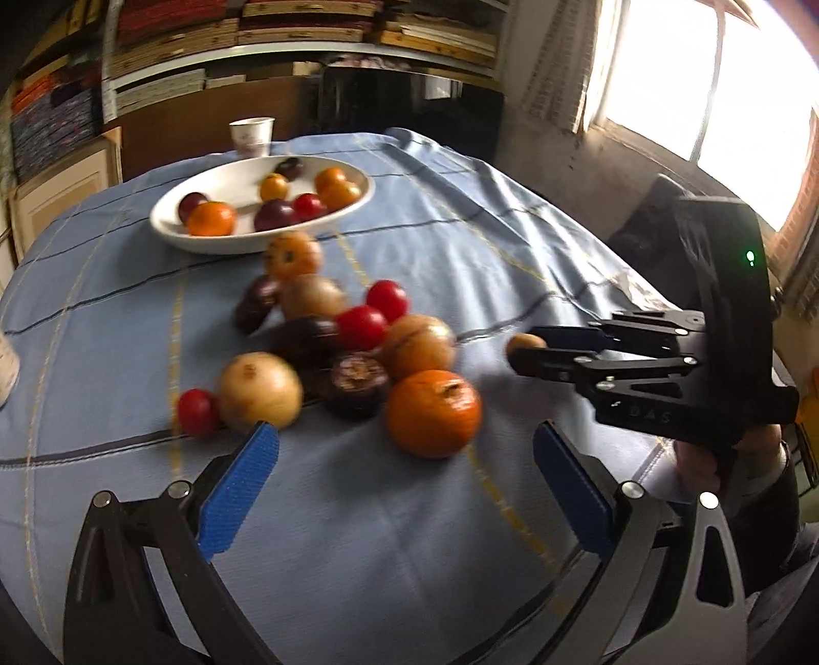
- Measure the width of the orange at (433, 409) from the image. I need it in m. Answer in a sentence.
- Edge to edge, the orange at (433, 409) spans 0.046 m.
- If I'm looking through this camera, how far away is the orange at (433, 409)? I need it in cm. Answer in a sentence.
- Seen from the camera, the orange at (433, 409) lies at a depth of 14.0 cm.
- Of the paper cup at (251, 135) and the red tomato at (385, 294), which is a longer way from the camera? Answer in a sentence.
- Out of the paper cup at (251, 135) and the red tomato at (385, 294), the one further from the camera is the paper cup.
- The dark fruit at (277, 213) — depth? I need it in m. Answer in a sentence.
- The range from the camera to the dark fruit at (277, 213) is 0.242 m.
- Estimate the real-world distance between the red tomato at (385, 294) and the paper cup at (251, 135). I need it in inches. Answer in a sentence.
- The vector from the red tomato at (385, 294) to the paper cup at (251, 135) has a length of 16.7 in.
